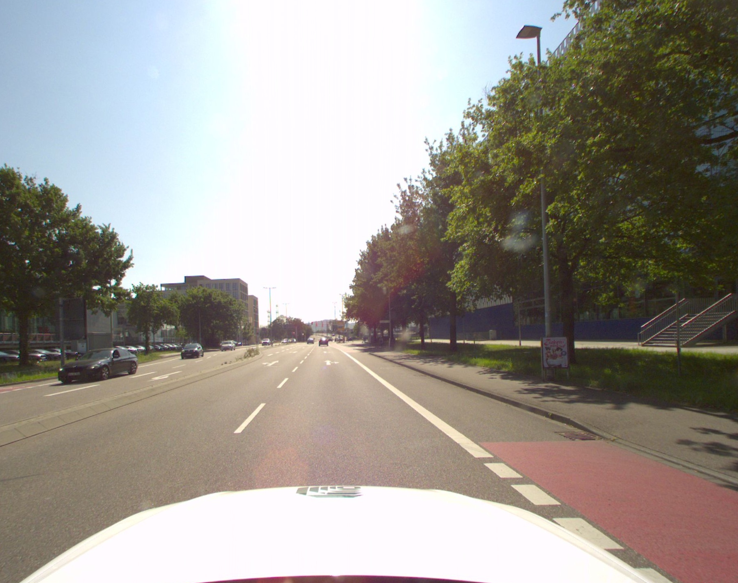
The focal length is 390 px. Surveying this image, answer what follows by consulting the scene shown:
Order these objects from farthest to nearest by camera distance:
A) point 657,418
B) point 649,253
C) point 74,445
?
point 649,253, point 657,418, point 74,445

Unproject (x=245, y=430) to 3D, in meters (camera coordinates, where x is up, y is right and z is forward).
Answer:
(-2.30, -2.08, 6.19)

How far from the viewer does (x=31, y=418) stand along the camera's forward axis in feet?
23.3

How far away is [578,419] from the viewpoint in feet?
22.4

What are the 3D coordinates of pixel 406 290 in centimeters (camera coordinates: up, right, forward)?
(-1, 365, 4176)

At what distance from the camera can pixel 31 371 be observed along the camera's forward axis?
71.4ft

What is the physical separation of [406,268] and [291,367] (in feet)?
49.5

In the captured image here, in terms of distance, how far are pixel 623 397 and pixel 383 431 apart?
5584 mm

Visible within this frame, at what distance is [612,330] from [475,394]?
3132 cm

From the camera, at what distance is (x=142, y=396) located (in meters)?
9.58

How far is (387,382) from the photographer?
13523 millimetres

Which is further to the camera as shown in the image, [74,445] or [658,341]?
[658,341]

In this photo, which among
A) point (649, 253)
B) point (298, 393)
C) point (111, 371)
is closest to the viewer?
point (298, 393)

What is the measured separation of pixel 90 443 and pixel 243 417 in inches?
105

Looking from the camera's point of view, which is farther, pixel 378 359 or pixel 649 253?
pixel 378 359

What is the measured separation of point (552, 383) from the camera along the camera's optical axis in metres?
11.2

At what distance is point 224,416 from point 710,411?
854 centimetres

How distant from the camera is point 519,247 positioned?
20.6 m

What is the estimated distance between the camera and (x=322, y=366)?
20.7 metres

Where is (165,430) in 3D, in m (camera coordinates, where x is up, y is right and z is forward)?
(-2.34, -3.50, 6.17)

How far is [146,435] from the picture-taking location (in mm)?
5796

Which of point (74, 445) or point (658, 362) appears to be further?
point (658, 362)

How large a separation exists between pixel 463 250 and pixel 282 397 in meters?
11.8
